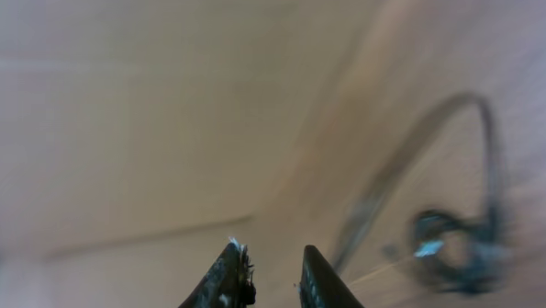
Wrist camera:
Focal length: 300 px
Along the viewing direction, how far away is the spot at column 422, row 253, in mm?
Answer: Around 514 mm.
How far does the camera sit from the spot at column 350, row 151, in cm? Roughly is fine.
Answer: Around 65 cm.
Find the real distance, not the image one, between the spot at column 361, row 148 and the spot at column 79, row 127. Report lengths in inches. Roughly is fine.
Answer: Around 22 in.
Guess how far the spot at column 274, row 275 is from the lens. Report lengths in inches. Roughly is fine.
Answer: Around 41 in.
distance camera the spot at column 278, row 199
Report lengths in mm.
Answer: Around 963 mm.
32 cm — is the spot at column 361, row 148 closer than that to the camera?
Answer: No.
